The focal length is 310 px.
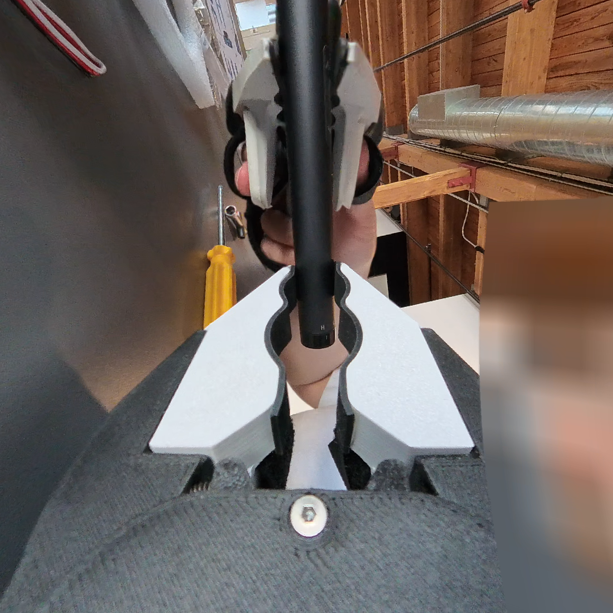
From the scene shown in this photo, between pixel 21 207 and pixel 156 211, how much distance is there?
73 millimetres

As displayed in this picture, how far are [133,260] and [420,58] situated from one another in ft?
18.848

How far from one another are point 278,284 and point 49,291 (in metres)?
0.065

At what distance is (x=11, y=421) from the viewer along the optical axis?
0.069 meters

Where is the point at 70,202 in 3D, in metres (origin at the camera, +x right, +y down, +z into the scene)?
(-0.072, -0.032, 0.098)

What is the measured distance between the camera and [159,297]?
0.138m

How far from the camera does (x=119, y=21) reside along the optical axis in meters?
0.151

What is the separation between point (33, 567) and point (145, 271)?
9.9 centimetres

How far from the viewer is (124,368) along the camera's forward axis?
10.7cm

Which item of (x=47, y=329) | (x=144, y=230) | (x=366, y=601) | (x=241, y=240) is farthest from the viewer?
(x=241, y=240)

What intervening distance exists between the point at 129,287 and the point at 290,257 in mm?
112

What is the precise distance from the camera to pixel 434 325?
10.825 feet

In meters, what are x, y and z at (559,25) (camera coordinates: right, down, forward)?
(1.928, -2.147, 2.250)

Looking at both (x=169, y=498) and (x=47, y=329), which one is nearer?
(x=169, y=498)

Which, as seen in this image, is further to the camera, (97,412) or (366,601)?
(97,412)

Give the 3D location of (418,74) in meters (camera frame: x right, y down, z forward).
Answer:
(1.634, -3.411, 4.411)

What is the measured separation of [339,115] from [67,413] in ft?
0.474

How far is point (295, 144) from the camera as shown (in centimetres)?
11.2

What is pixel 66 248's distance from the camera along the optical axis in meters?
0.093

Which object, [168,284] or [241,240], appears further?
[241,240]

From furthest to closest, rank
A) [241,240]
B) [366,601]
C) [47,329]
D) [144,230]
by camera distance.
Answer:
[241,240]
[144,230]
[47,329]
[366,601]

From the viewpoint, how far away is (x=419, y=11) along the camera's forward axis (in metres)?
4.048

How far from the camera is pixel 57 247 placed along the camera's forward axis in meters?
0.090
